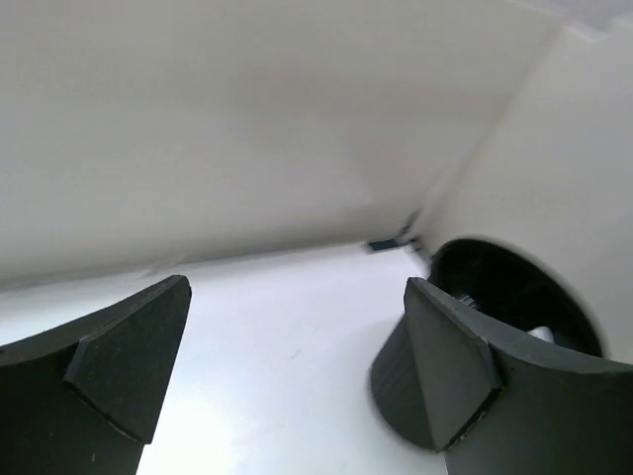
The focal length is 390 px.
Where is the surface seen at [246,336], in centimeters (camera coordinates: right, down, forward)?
(-10.3, 15.8, 64.3)

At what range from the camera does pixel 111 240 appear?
2.029 ft

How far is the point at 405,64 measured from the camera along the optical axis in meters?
0.61

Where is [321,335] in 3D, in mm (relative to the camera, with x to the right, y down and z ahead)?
(23, 168, 689)

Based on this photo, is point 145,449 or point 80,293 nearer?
point 145,449

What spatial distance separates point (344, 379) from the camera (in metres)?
0.64

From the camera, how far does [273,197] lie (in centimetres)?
70.8

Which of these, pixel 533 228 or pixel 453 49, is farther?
pixel 533 228

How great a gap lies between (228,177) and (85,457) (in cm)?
57.2

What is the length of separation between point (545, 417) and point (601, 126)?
77.1 cm

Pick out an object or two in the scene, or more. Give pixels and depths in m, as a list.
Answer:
- pale back wall (247,119): 0.565 m

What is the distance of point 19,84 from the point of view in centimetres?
41.1

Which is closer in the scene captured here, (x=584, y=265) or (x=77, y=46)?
(x=77, y=46)

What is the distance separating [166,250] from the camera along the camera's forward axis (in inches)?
27.16

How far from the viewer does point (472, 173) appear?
0.87 metres

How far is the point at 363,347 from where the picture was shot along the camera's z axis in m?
0.69

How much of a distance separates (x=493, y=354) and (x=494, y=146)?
848mm

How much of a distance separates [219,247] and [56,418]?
0.68 meters
